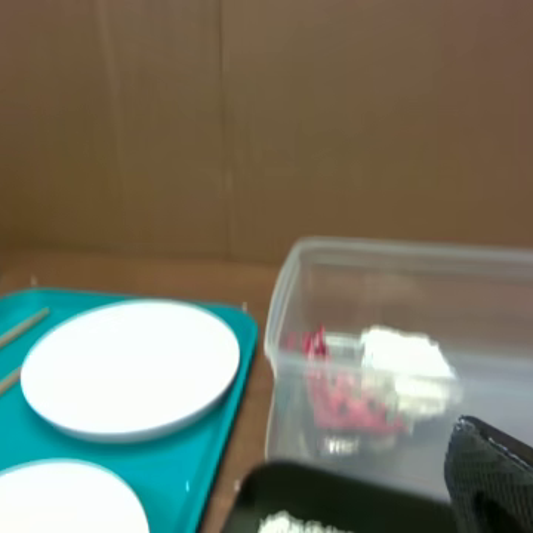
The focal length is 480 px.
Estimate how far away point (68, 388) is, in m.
0.400
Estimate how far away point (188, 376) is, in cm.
40.8
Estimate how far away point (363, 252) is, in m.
0.410
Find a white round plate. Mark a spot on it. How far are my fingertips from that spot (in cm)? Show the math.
Where the fingertips would meet: pixel (213, 441), depth ~ 9.5 cm
White round plate: pixel (128, 370), depth ~ 42.4 cm
Ahead = object depth - fingertip depth = 42.4 - 9.5 = 32.9 cm
Right of the fingertips ~ -7.6 cm
Down from the fingertips ~ 5.9 cm
Total distance = sqrt(ahead**2 + right**2 + down**2) = sqrt(32.9**2 + (-7.6)**2 + 5.9**2) = 34.3 cm
